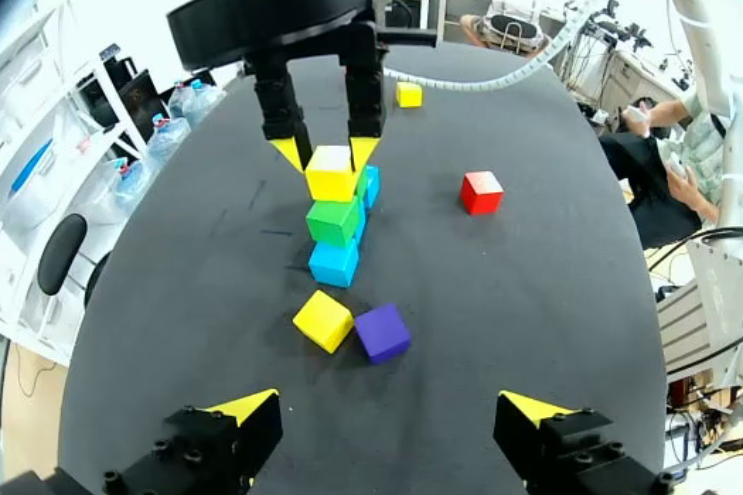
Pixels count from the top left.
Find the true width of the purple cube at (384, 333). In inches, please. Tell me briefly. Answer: Maybe 1.3 in.
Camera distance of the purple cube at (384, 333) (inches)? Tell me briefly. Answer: About 7.9 in.
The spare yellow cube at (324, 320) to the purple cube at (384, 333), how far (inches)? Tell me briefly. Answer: Just about 1.7 in.
